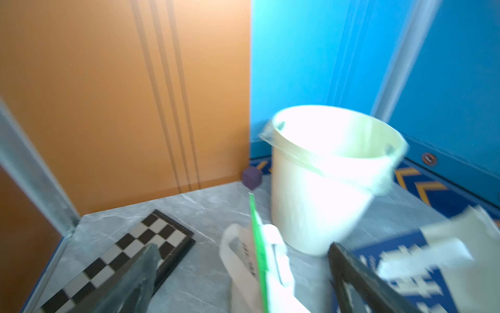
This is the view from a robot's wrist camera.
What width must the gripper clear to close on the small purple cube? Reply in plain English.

About 3.0 in.

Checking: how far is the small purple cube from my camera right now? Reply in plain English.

Maybe 25.3 in.

